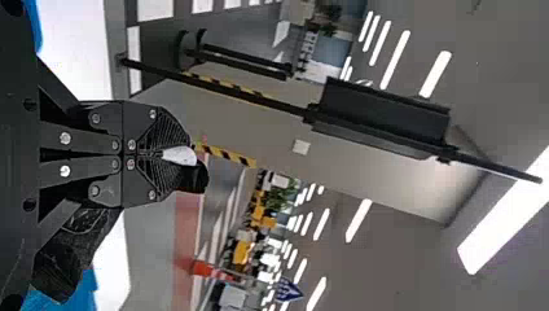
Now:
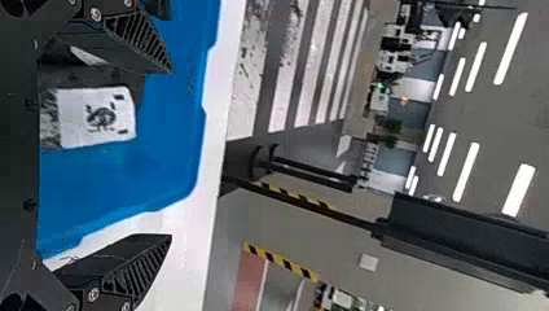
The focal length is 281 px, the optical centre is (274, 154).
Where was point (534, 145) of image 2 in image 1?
[454, 32]
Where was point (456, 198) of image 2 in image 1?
[382, 87]
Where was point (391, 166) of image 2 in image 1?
[328, 57]
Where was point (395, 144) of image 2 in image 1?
[334, 34]
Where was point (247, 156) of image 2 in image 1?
[171, 42]
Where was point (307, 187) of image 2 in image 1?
[240, 76]
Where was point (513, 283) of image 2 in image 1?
[415, 152]
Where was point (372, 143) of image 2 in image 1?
[310, 31]
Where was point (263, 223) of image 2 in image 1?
[197, 117]
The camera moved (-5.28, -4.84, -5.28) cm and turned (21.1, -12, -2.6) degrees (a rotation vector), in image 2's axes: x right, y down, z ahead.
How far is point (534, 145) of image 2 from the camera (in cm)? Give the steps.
Same point in image 1: (454, 32)
Lens distortion: small
Without the rotation = (454, 32) rotated by (-21.1, 12, 2.6) degrees = (533, 142)
Shift in y = 142 - 145 = -3 px, too small to triangulate
Depth by eye: about 340.1 cm
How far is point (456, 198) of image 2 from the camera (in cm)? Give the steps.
Same point in image 1: (382, 87)
Lens distortion: small
Without the rotation = (382, 87) rotated by (-21.1, 12, 2.6) degrees = (455, 198)
Shift in x = 455 - 456 = -1 px, too small to triangulate
Depth by eye: about 559.9 cm
